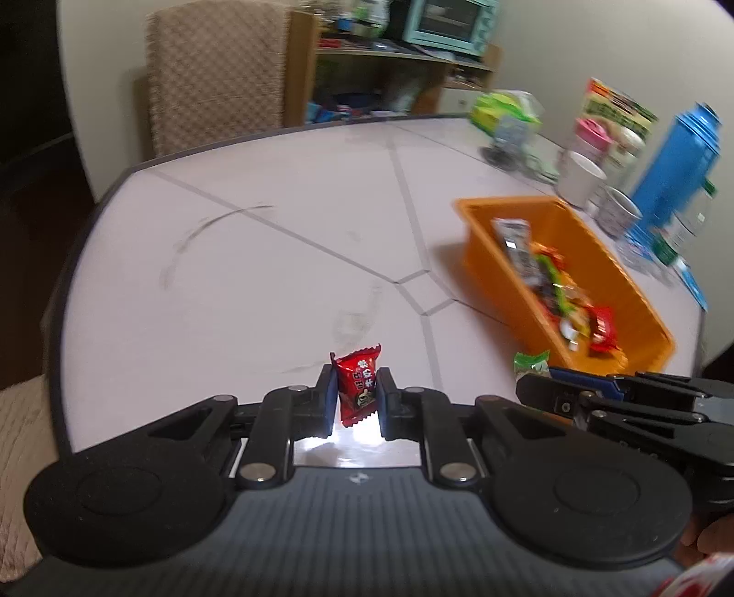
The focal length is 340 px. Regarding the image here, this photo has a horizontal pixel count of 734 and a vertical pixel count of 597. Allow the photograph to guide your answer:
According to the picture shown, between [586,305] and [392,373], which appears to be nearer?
[392,373]

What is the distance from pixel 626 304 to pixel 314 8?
3.907ft

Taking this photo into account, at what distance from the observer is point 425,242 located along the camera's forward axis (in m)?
0.399

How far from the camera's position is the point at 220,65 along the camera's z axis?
0.806m

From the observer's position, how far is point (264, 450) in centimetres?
6.8

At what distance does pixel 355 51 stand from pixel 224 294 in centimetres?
91.8

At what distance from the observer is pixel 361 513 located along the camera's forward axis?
0.050 meters

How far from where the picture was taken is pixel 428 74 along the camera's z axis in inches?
45.43

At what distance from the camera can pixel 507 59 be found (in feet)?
3.705

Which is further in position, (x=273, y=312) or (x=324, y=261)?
(x=324, y=261)

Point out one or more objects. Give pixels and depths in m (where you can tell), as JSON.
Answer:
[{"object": "red wrapped candy", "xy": [357, 385], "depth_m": 0.147}, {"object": "blue thermos", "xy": [675, 169]}, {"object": "white table", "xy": [252, 275], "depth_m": 0.324}, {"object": "bin", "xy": [482, 256], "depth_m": 0.340}]

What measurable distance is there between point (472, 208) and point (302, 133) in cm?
32.9

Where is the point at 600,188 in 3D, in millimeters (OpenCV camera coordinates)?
(510, -213, 565)

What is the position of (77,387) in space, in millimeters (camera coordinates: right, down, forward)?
(-245, 84, 213)

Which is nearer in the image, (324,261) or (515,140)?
(324,261)

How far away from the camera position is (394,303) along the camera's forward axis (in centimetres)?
33.2

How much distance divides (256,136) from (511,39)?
128.4 centimetres

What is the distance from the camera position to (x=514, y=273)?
29.2cm
